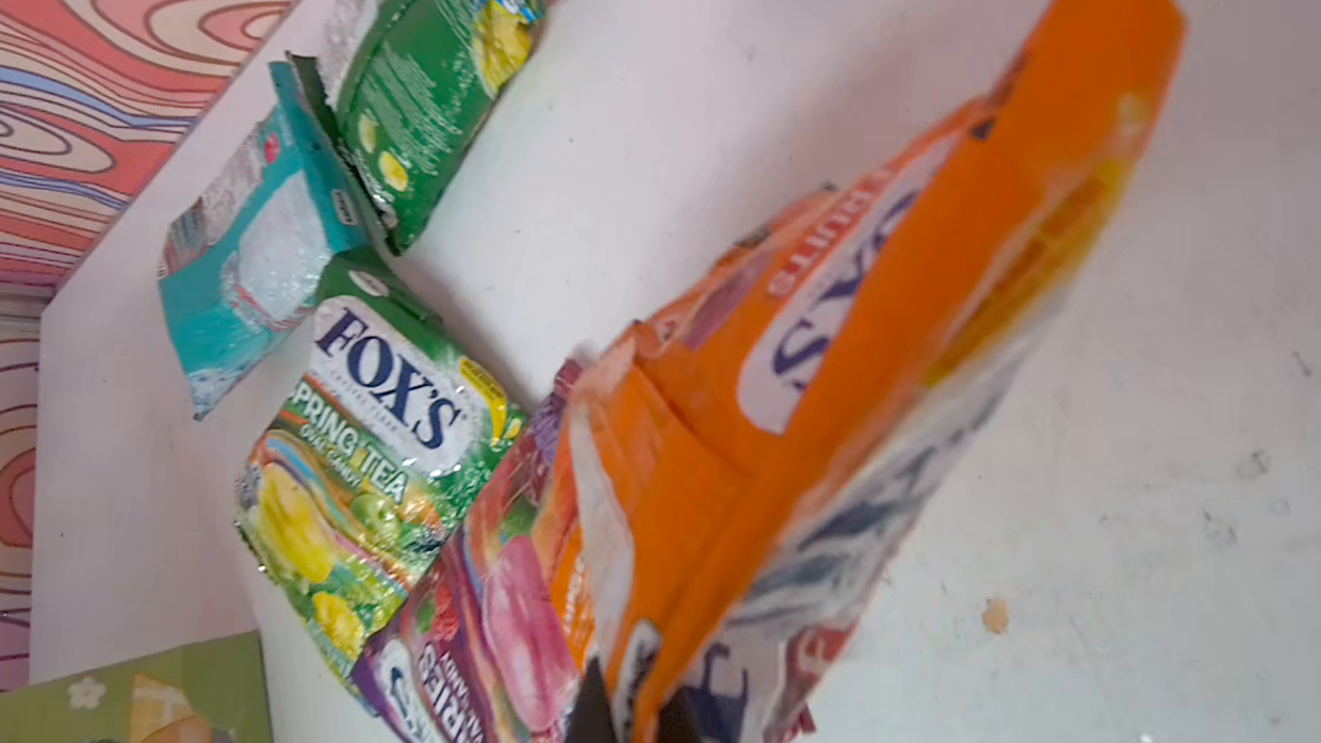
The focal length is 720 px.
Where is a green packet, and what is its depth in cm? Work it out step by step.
Position in the image: (386, 440)
Opposite edges: (269, 576), (440, 324)
Span in pixels = sqrt((440 - 269)**2 + (576 - 324)**2) = 305 px
True span ~ 13.1 cm
Depth = focal length * true span / span in pixels = 720 * 13.1 / 305 = 30.9 cm
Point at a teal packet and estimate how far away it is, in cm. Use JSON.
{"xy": [250, 245], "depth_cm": 37.8}
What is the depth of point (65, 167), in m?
0.605
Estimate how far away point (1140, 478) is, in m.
0.165
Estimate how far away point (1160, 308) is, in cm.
16.6
